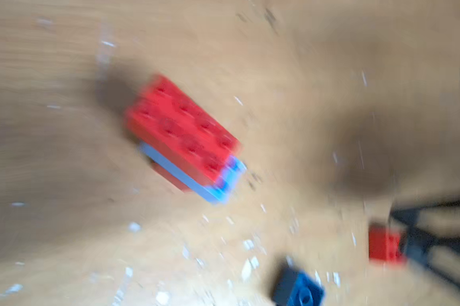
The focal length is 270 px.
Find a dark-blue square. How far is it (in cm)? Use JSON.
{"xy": [299, 292], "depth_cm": 22.4}
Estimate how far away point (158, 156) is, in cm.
17.3
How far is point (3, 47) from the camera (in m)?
0.18
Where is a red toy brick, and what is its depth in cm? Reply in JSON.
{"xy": [166, 120], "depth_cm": 15.1}
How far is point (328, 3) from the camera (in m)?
0.32
